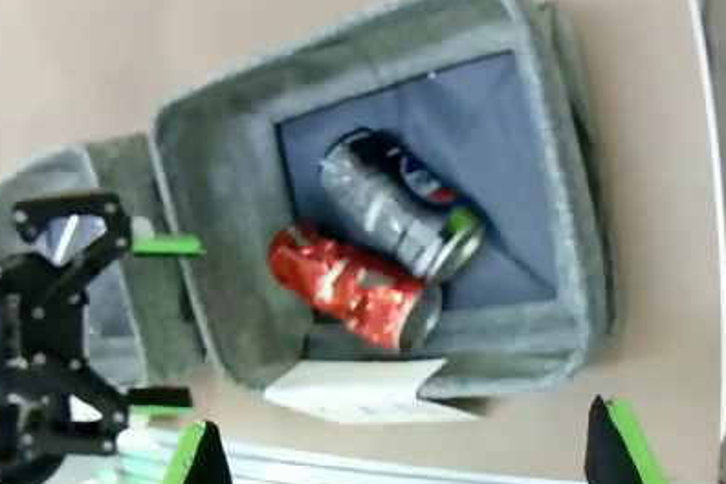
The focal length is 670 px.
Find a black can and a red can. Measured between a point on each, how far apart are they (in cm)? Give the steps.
Black can: pixel (409, 213), depth ≈ 42.3 cm
Red can: pixel (349, 283), depth ≈ 45.2 cm
Difference in the image plane ≈ 6.0 cm
Depth difference = 45.2 − 42.3 = 2.9 cm
Straight-line distance = √(difference in the image plane² + depth difference²) = √(6.0² + 2.9²) = 6.7 cm
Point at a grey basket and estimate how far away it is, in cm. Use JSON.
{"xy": [213, 142], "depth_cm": 49.9}
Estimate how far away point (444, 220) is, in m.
0.422
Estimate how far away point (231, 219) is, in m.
0.511
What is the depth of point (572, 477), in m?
0.446
